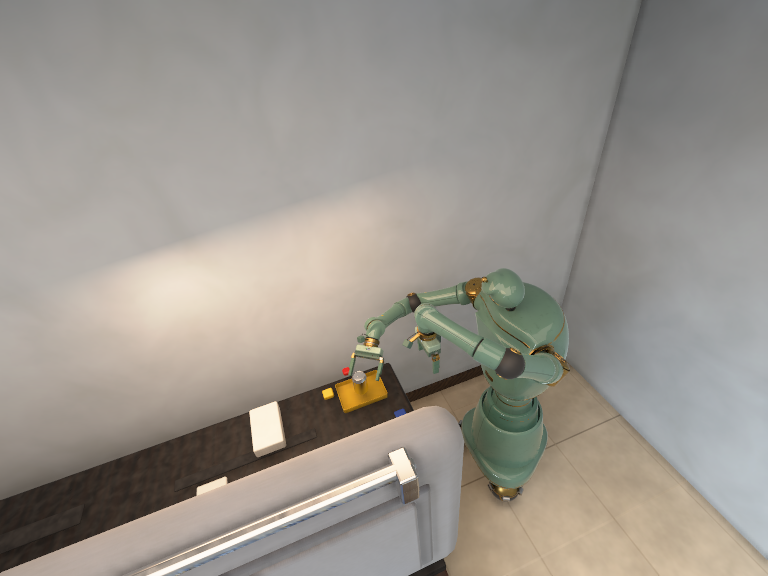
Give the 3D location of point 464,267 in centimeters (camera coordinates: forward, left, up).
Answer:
(211.5, -44.7, 11.4)

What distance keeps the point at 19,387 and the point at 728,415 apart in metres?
3.131

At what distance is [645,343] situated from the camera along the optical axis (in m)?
2.086

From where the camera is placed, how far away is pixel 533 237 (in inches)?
85.60

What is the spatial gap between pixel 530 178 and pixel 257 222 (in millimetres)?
1341

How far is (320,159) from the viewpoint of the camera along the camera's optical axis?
1.500 m

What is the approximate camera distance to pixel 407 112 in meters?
1.516

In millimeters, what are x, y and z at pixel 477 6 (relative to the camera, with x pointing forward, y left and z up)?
(1388, -341, 1025)

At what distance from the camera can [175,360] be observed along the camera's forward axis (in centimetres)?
179.1

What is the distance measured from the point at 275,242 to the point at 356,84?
70.1 centimetres

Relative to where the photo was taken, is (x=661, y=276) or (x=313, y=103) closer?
(x=313, y=103)

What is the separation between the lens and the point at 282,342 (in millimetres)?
1959

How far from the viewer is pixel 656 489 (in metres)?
2.070

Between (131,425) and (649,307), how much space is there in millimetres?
2728

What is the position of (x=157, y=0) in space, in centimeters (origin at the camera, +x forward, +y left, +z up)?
(108.4, 64.5, 81.8)

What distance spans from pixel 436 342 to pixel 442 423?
0.256 m

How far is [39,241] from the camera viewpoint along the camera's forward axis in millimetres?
1319

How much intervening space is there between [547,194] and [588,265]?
0.593 m

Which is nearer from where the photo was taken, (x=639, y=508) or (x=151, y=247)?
(x=151, y=247)

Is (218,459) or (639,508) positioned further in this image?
(639,508)

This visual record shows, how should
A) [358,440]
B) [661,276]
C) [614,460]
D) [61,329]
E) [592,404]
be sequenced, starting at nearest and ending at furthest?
[358,440], [61,329], [661,276], [614,460], [592,404]

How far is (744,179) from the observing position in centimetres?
144.0

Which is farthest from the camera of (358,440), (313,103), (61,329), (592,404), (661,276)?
(592,404)
